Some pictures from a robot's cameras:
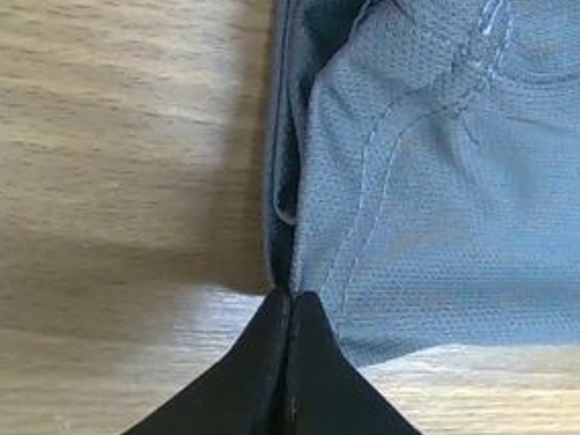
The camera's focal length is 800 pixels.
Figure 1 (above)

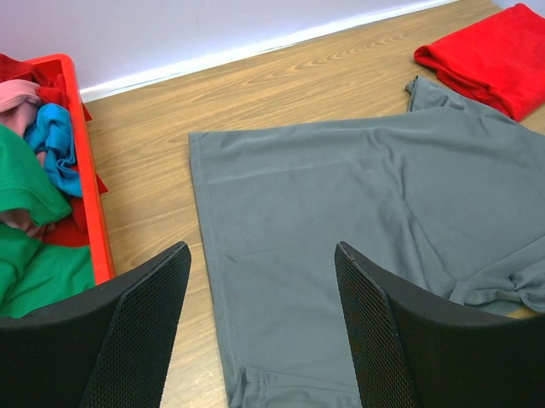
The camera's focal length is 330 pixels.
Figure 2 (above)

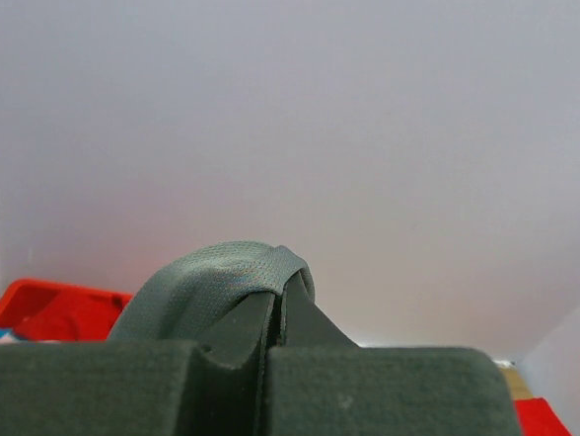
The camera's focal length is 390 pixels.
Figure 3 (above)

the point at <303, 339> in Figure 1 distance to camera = 11.6 centimetres
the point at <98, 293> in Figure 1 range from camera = 16.0 centimetres
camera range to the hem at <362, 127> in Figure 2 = 51.7 centimetres
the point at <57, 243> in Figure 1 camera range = 15.5 centimetres
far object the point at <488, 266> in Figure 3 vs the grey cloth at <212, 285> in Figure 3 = the point at <488, 266> in Figure 3
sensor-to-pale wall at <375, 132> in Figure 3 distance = 57.0 centimetres
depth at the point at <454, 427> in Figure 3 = 2.9 centimetres
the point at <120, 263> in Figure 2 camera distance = 39.9 centimetres
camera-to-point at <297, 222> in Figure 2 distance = 43.0 centimetres
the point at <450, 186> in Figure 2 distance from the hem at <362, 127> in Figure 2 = 15.5 centimetres
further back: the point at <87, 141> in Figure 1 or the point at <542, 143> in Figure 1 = the point at <542, 143> in Figure 1
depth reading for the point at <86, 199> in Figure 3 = 56.7 centimetres
